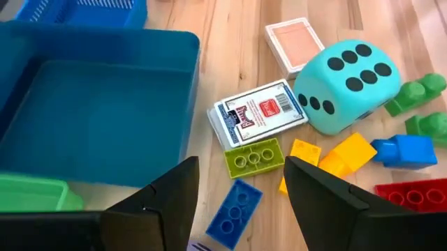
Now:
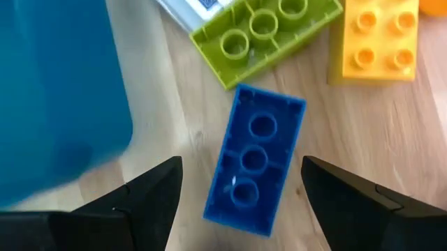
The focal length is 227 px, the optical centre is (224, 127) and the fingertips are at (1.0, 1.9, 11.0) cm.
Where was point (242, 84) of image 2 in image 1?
[238, 178]
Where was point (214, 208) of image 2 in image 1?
[211, 230]
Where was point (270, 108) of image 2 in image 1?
[247, 191]
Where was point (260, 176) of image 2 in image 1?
[235, 220]
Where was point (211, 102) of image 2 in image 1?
[222, 181]
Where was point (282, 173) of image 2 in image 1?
[245, 222]
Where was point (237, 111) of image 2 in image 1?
[233, 188]
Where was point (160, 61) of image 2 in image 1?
[205, 154]
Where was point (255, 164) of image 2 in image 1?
[234, 215]
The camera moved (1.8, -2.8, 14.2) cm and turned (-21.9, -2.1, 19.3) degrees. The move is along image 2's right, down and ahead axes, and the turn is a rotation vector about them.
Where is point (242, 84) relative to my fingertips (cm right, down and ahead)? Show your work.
Same point in image 1: (238, 178)
Lens distortion: small
With the camera's turn undone = (238, 178) rotated by (21.9, 2.1, -19.3) degrees = (248, 83)
Parallax in x = 248 − 242 = 6 px, too small to triangulate
Depth ≈ 10.2 cm
Right of the camera = (x − centre x) × depth ÷ focal length = (242 − 224) × 10.2 ÷ 227 = 0.8 cm
Down from the camera = (y − centre y) × depth ÷ focal length = (84 − 127) × 10.2 ÷ 227 = -1.9 cm
From the fingertips = (right, down, depth) − fingertips = (0.8, -1.9, 10.2) − (1.0, 1.9, 11.0) = (-0.2, -3.8, -0.8) cm
Would closing now pinch that exact spot? no
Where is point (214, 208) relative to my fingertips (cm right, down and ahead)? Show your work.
Same point in image 1: (211, 230)
Lens distortion: small
With the camera's turn undone = (211, 230) rotated by (21.9, 2.1, -19.3) degrees = (238, 136)
Parallax in y = 136 − 208 = -72 px
Pixels from centre = 136 − 127 = 9 px
Depth = (focal length × move down − pixels from centre × move ahead) ÷ parallax = (227 × (-2.8) − 9 × 14.2) ÷ (-72) = (-635.6 − 127.8) ÷ (-72) = -763.4 ÷ (-72) = 10.6 cm
Right of the camera = (x − centre x) × depth ÷ focal length = (214 − 224) × 10.6 ÷ 227 = -0.5 cm
Down from the camera = (y − centre y) × depth ÷ focal length = (208 − 127) × 10.6 ÷ 227 = 3.8 cm
From the fingertips = (right, down, depth) − fingertips = (-0.5, 3.8, 10.6) − (1.0, 1.9, 11.0) = (-1.5, 1.9, -0.4) cm
Would closing now pinch that exact spot? maybe
